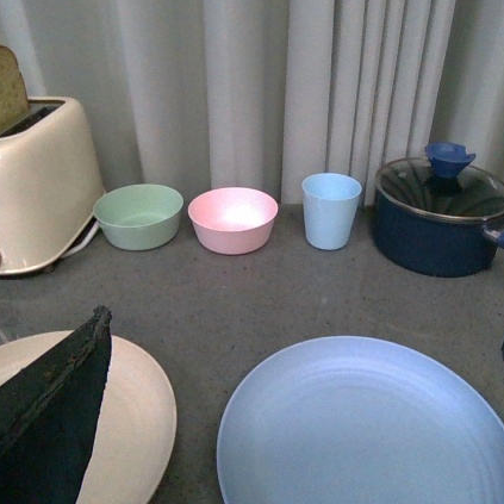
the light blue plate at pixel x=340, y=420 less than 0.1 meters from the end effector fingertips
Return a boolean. false
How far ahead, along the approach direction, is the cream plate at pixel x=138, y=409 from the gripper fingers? Still 18.6 centimeters.
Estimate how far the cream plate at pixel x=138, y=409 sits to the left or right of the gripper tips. Looks like 11.3 centimeters left.
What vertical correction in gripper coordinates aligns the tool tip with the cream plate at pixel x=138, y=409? Go 25.9 centimeters down.
